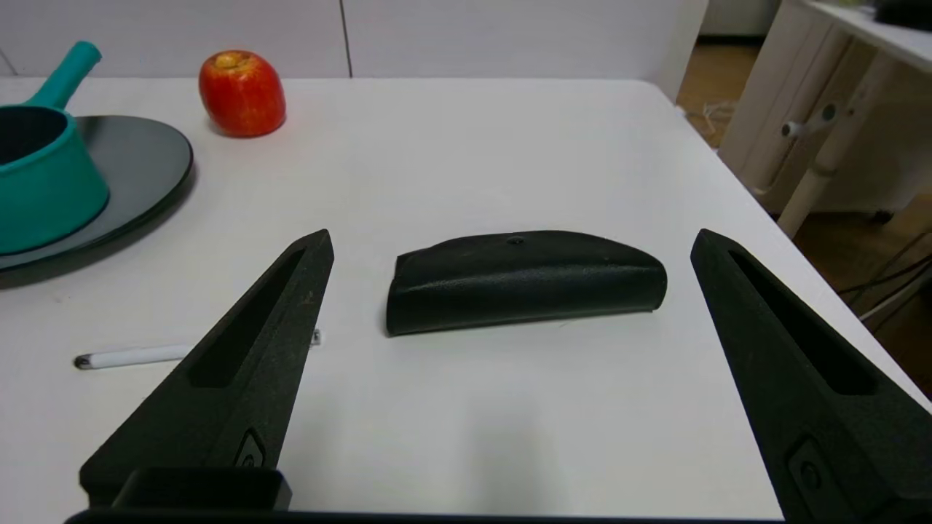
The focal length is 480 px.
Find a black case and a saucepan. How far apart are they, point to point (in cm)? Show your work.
Black case: pixel (523, 280), depth ≈ 28.8 cm
Saucepan: pixel (41, 181), depth ≈ 31.8 cm
Offset across the image ≈ 32.9 cm
Depth offset = 31.8 - 28.8 = 3.0 cm
Straight-line distance = √(offset across the image² + depth offset²) = √(32.9² + 3.0²) = 33.0 cm
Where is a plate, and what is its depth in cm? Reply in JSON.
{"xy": [141, 156], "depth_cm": 42.0}
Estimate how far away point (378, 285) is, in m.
0.33
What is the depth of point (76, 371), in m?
0.27
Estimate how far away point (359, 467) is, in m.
0.23
